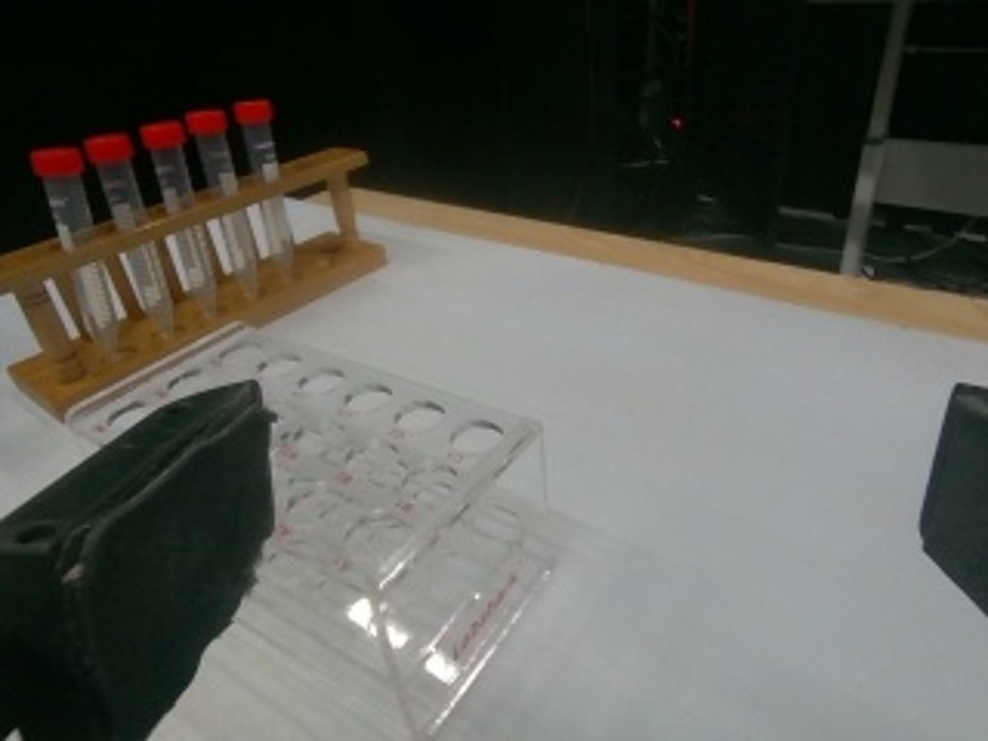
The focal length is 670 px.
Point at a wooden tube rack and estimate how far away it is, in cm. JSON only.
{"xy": [26, 273], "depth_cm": 32.9}
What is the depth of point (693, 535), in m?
0.266
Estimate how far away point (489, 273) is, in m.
0.487
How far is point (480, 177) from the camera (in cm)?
173.5
